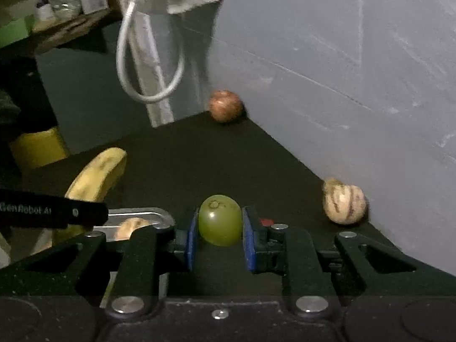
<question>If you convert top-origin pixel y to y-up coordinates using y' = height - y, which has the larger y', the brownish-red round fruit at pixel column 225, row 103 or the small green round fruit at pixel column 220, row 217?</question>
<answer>the brownish-red round fruit</answer>
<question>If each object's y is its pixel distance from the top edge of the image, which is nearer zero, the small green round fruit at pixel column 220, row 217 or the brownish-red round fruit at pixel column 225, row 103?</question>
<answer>the brownish-red round fruit</answer>
